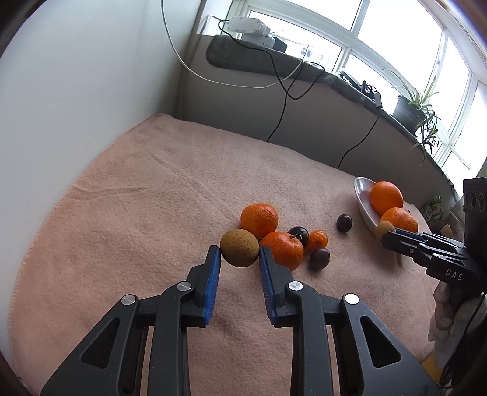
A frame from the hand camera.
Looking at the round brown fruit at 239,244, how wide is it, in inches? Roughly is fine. approximately 1 inch
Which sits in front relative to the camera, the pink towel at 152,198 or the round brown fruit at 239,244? the round brown fruit
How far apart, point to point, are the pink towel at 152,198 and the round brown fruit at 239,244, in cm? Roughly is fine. approximately 12 centimetres
